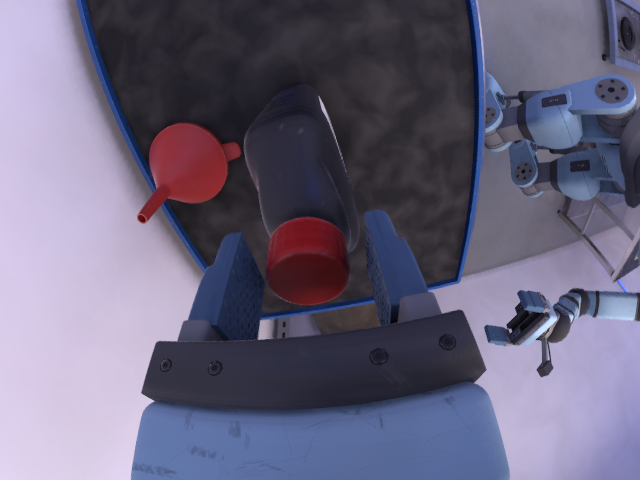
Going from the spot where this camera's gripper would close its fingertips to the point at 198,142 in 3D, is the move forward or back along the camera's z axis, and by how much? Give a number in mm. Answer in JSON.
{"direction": "forward", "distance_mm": 136}

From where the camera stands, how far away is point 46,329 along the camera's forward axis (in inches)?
5.28

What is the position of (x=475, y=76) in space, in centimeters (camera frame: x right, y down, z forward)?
(19.0, -20.0, 23.6)

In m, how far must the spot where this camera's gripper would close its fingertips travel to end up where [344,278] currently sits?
0.025

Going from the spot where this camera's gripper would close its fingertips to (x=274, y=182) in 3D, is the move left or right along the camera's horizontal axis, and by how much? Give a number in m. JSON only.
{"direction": "left", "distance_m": 0.018}

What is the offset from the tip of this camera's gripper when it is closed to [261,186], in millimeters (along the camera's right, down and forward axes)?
(-26, -34, 6)

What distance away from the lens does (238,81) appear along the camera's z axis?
24.5 cm

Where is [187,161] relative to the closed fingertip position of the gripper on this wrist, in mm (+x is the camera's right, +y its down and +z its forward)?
(-143, -94, 128)

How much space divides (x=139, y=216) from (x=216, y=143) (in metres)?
0.128

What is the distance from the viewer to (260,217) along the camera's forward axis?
0.365 m

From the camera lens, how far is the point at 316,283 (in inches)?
4.63

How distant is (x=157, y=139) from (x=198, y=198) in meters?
0.096

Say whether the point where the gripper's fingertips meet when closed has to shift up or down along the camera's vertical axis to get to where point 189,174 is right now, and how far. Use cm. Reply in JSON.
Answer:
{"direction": "up", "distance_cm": 7.9}

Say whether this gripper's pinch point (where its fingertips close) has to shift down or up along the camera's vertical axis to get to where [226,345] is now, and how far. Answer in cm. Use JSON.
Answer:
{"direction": "down", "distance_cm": 2.4}

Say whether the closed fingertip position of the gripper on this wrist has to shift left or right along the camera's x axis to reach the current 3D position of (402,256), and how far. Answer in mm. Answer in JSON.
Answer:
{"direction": "right", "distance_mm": 35}

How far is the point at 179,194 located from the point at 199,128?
8.2cm

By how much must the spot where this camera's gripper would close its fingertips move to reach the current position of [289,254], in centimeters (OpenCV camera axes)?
(-0.7, 0.0, -2.6)

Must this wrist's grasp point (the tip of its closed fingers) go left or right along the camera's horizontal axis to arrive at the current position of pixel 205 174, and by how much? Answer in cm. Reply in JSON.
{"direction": "left", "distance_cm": 12.9}

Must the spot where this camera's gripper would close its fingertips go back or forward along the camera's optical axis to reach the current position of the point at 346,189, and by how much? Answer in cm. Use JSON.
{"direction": "forward", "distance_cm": 3.2}

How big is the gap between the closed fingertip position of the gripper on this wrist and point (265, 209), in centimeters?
3.3
